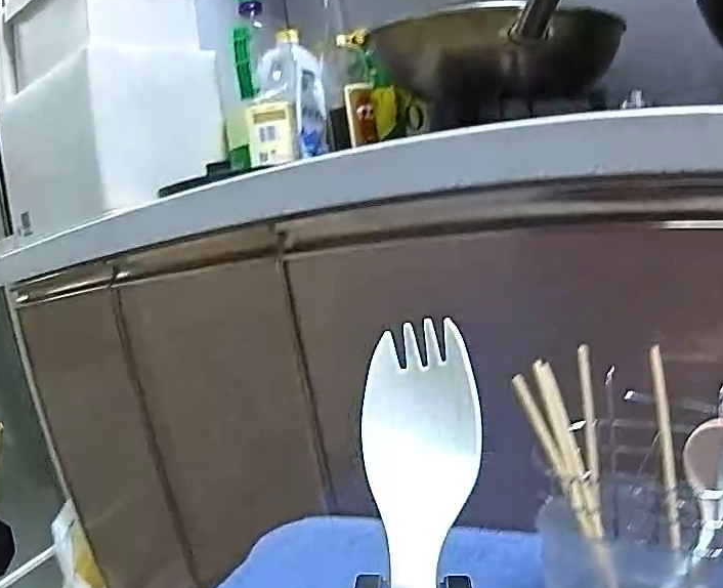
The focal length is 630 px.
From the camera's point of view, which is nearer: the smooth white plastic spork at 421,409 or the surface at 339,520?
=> The smooth white plastic spork at 421,409
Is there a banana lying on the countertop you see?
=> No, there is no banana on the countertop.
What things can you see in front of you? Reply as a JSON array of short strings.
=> ["spork", "wok", "bottles", "countertop", "brown cabinets", "clear container with wooden sticks", "blue surface"]
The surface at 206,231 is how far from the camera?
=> About 61.4 centimetres
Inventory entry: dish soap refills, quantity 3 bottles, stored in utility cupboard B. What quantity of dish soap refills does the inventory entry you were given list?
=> The entry lists 3 bottles of dish soap refills.
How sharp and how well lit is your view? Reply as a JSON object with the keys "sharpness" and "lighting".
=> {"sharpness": "somewhat soft, with blurry details", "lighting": "bright enough to see the scene clearly"}
